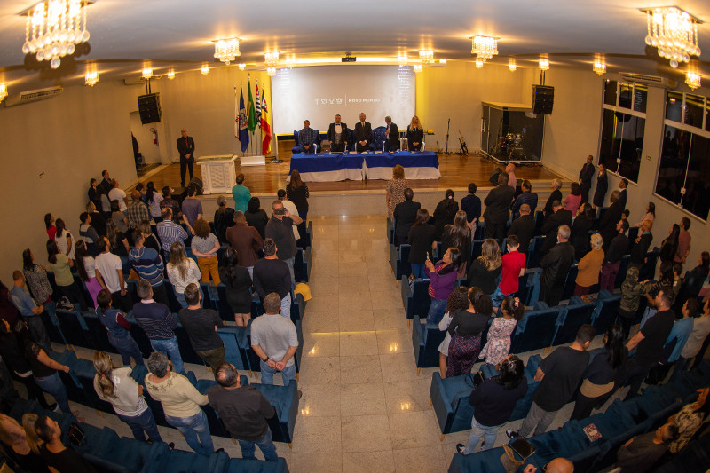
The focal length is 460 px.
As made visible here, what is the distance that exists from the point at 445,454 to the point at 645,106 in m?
8.80

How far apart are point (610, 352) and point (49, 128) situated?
10279mm

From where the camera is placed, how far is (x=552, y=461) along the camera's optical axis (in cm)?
324

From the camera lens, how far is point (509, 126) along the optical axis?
14.1m

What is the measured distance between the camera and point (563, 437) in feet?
12.9

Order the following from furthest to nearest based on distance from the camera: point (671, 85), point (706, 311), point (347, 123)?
point (347, 123) → point (671, 85) → point (706, 311)

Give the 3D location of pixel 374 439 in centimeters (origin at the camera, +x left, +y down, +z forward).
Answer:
(-20, 204, 466)

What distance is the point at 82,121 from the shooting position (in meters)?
10.5

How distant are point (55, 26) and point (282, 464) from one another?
3393mm

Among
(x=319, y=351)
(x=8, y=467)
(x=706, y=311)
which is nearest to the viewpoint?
(x=8, y=467)

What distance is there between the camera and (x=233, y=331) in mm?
5164

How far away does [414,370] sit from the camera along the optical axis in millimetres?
5629

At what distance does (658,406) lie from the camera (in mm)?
4371

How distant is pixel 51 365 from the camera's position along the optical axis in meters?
4.50

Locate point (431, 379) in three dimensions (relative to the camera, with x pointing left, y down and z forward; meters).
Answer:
(-0.88, 1.64, 5.31)

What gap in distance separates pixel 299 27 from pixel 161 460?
400cm

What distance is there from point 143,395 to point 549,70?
13.6 meters

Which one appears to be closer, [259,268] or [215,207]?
[259,268]

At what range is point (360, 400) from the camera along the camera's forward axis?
517cm

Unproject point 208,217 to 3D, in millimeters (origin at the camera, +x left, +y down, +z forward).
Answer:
(3569, -453, 11250)

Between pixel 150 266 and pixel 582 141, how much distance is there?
10785 millimetres

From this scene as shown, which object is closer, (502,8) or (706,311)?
(502,8)
